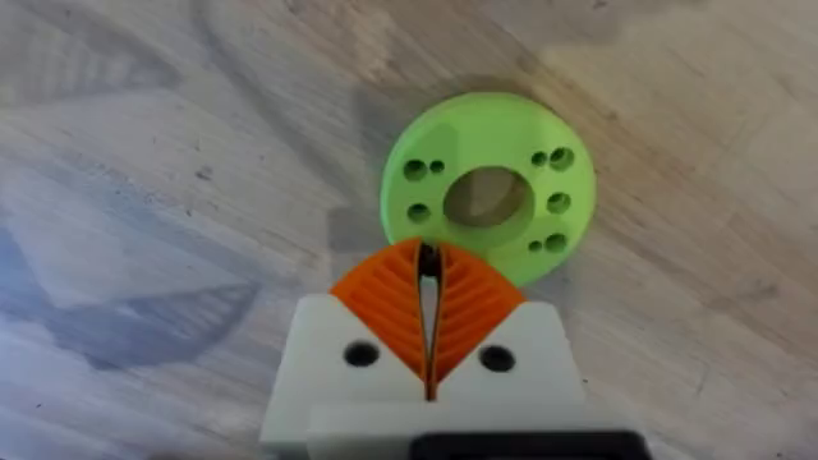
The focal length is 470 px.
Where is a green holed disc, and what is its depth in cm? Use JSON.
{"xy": [487, 129], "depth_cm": 17.6}
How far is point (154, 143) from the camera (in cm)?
19.7
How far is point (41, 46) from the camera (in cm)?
17.8
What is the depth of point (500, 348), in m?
0.14
